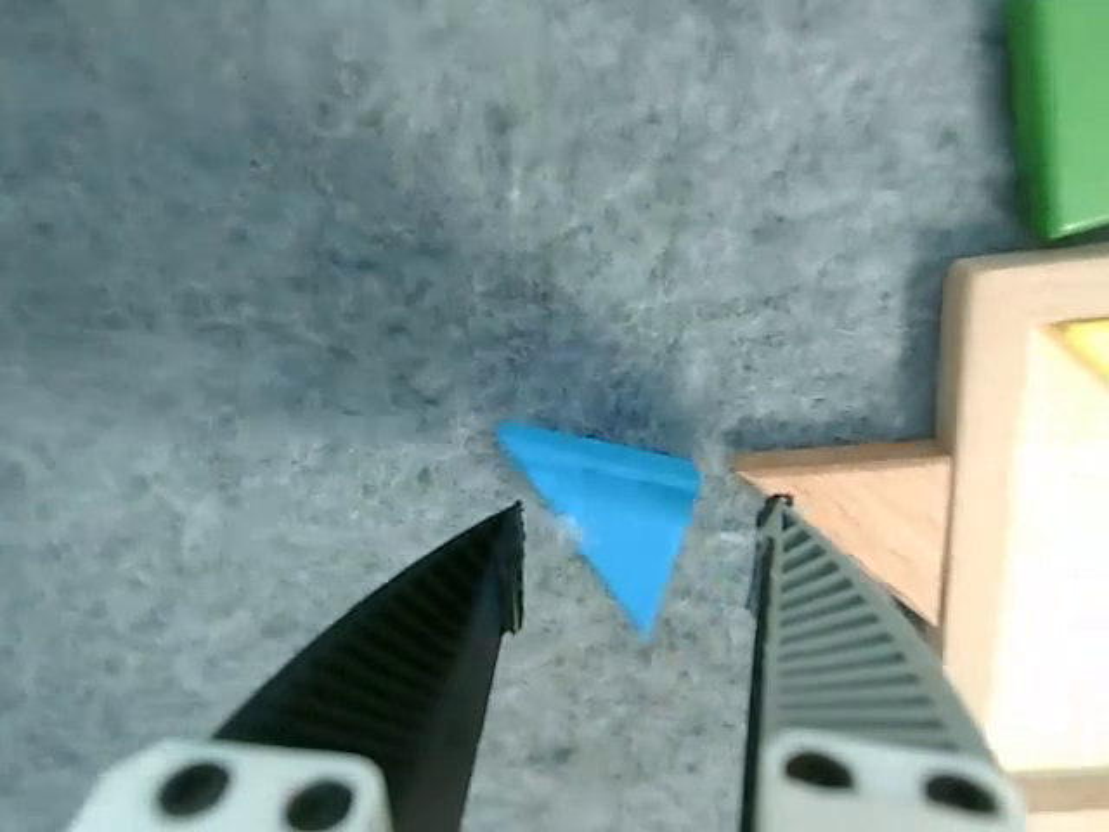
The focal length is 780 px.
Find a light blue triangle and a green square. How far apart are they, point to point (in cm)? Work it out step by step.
Light blue triangle: at (610, 503), depth ≈ 13.4 cm
Green square: at (1061, 113), depth ≈ 10.7 cm
Gap in the image plane ≈ 8.2 cm
Depth gap = 13.4 - 10.7 = 2.7 cm
Straight-line distance = sqrt(gap in the image plane^2 + depth gap^2) = sqrt(8.2^2 + 2.7^2) = 8.6 cm
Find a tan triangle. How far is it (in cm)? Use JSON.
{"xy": [858, 487], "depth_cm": 13.0}
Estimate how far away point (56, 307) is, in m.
0.135
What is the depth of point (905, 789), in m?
0.071
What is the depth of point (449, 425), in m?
0.137
